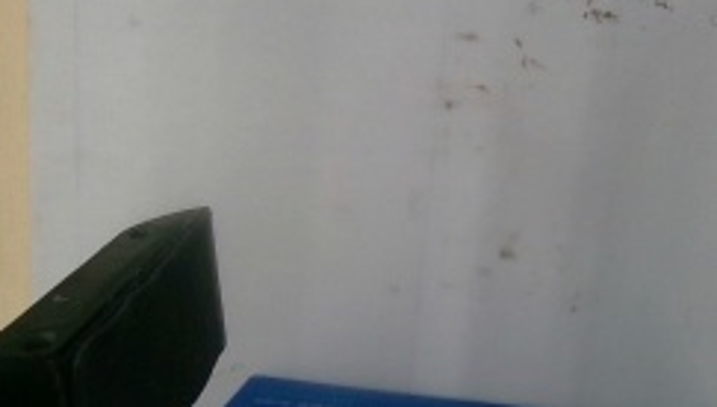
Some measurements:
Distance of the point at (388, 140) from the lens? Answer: The point at (388, 140) sits 30.3 cm from the camera.
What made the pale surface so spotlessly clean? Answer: It isn't clean; it has dark marks.
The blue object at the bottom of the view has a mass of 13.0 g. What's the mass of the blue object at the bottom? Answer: 13.0 g
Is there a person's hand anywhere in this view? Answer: No, there is no hand in view.
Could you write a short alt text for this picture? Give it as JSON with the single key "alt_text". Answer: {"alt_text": "A dark gripper finger and the edge of a blue object against a pale, marked surface"}
